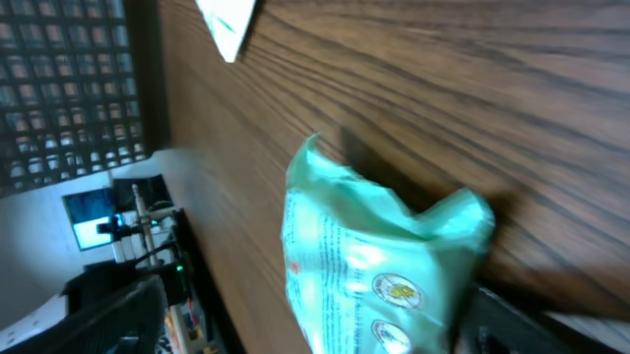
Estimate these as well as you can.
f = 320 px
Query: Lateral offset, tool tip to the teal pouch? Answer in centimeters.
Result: Roughly 1.8 centimeters to the right.
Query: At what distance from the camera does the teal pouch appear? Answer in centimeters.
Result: Roughly 8.7 centimeters.
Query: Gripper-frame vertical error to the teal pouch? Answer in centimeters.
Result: Just 1.4 centimeters up.
